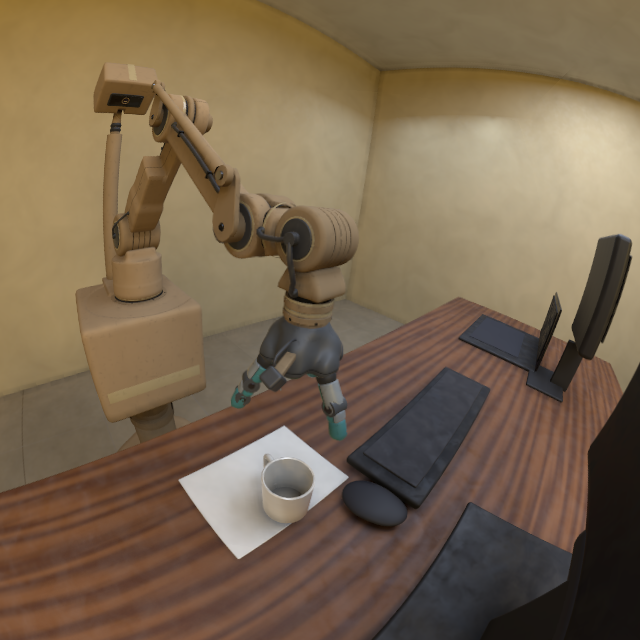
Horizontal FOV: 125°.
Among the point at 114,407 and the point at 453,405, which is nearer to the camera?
the point at 114,407

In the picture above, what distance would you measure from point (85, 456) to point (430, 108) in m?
4.03

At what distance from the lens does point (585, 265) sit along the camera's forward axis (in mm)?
1798

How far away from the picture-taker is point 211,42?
1.34 m

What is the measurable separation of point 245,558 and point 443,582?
0.33 m

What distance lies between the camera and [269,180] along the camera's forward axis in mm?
2293

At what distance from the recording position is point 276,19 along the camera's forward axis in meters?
1.53

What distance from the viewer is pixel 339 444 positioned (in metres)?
0.63

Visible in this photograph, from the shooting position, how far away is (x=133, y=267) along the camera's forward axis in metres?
0.64

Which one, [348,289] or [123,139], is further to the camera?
[348,289]

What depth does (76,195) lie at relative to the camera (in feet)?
4.11

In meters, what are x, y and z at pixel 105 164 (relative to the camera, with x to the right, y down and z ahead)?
(-0.657, -0.477, 0.641)

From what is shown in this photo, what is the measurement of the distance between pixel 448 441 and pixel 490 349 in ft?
2.37

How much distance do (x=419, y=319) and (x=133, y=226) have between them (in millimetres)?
1285

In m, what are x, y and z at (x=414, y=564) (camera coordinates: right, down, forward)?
(0.163, 0.421, 0.364)

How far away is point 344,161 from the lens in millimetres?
2827

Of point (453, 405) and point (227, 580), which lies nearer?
point (227, 580)

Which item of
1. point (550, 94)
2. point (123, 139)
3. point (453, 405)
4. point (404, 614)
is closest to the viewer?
point (404, 614)

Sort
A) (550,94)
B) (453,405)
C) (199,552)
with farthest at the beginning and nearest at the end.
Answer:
(550,94)
(453,405)
(199,552)

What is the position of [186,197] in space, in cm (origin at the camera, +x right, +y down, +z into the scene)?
(-96.1, -88.2, 183.8)

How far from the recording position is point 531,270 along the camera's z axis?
2.18 metres

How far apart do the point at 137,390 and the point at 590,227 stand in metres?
3.16

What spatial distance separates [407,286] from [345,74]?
8.024 ft
